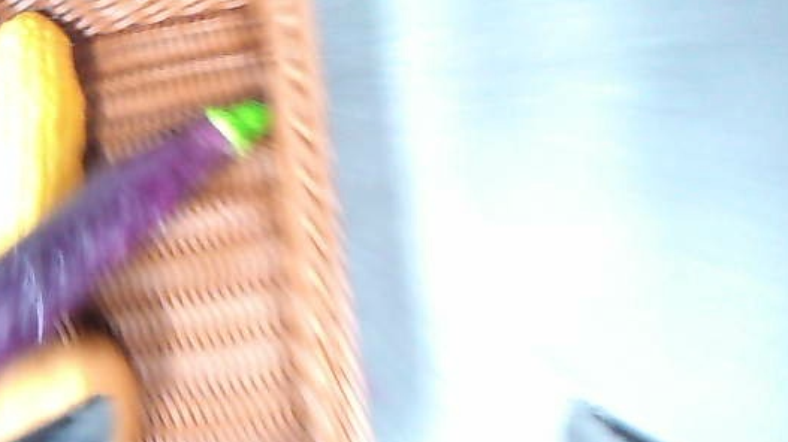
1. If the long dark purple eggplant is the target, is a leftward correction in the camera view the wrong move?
no
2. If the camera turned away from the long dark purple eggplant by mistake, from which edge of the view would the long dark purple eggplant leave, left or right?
left
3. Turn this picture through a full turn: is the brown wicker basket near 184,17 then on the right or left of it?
left
